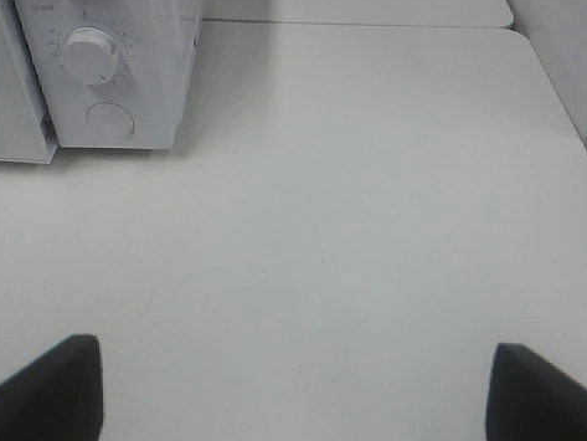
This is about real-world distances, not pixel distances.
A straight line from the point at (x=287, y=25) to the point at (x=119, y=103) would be 27.5 cm long.
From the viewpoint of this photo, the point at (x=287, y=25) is 69.4 cm away.
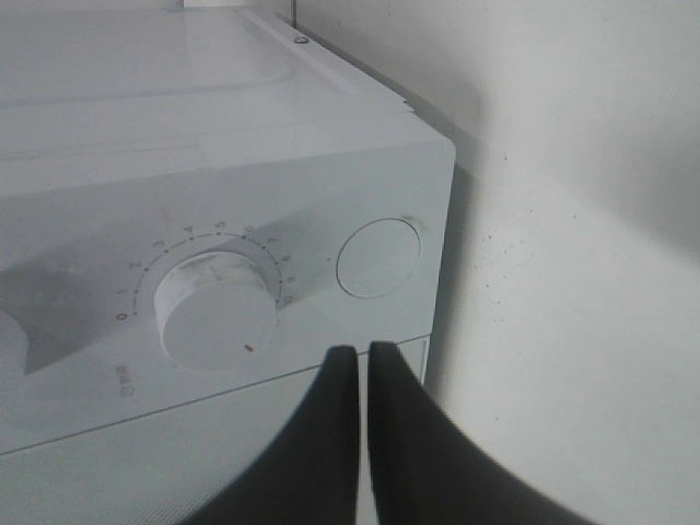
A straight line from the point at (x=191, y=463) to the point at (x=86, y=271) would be 9.9 cm long.
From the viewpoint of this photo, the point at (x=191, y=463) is 22.1 cm away.
